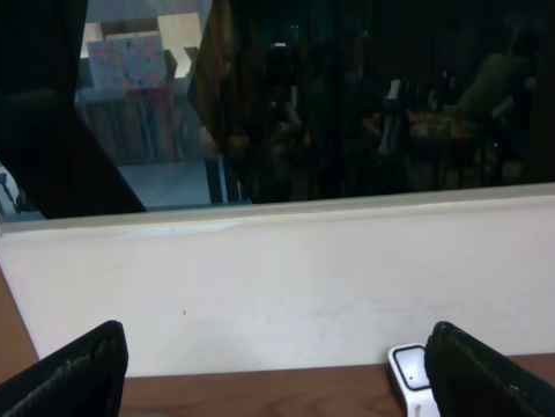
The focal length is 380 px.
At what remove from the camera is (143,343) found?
812 mm

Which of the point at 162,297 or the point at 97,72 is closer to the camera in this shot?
the point at 97,72

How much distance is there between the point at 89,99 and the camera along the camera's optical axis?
0.656 meters

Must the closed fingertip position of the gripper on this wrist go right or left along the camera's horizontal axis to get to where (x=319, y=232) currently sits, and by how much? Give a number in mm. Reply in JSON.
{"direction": "right", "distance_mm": 81}

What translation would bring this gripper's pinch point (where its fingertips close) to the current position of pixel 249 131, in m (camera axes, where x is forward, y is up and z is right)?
(0.586, 0.173, -0.050)

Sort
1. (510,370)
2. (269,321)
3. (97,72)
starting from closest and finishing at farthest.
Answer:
(510,370) → (97,72) → (269,321)

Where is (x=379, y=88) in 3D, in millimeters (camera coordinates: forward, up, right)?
(656, 209, 178)

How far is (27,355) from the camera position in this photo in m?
0.788

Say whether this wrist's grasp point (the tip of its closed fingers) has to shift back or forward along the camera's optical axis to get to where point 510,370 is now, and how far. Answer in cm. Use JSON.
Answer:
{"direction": "back", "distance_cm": 2.7}

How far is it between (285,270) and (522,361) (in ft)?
1.846

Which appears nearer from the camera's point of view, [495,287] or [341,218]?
[341,218]

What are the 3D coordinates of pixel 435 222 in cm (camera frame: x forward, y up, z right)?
(70.7, -2.7, 29.6)

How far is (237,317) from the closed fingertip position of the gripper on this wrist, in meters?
0.720

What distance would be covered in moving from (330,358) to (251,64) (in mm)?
623

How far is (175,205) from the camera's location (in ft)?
2.407

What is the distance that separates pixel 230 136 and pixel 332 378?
0.548 metres

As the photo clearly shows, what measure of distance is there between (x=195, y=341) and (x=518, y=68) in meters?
0.809

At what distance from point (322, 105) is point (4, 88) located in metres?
0.561

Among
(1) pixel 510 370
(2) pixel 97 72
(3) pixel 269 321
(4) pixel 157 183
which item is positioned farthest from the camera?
(3) pixel 269 321

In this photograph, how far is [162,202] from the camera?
73.1 cm

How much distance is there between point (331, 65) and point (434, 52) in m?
0.175

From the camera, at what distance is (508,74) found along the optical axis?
2.135ft

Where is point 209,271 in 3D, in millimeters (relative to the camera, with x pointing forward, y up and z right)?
(742, -125, -134)

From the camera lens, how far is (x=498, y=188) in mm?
731

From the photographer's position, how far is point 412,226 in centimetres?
70.8

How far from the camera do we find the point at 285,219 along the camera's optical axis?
2.297 ft
